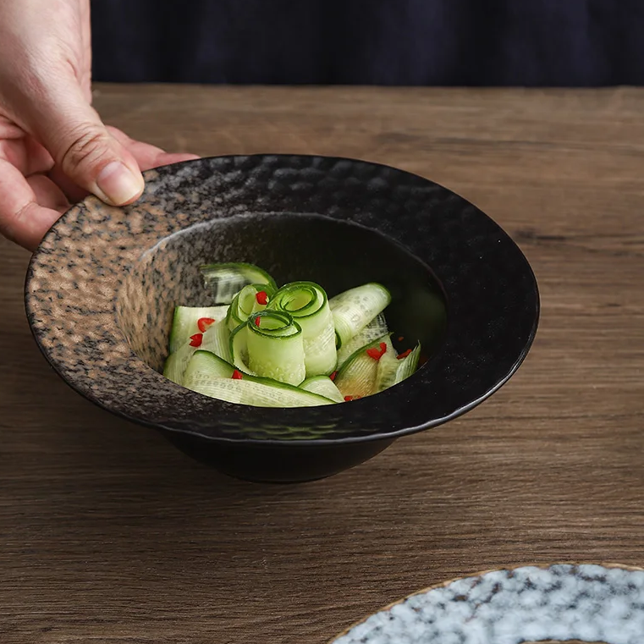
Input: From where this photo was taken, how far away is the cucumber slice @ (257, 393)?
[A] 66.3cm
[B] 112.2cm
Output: A
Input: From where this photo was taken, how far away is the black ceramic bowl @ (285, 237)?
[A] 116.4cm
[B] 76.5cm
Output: B
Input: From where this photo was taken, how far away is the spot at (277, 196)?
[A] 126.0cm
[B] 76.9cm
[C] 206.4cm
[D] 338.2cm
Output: B
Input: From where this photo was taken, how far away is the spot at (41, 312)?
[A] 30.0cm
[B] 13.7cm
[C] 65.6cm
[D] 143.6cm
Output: C
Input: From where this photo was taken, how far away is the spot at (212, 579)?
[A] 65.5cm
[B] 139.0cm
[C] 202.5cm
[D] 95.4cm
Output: A
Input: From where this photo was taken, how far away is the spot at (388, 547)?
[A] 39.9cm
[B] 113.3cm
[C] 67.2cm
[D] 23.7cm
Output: C
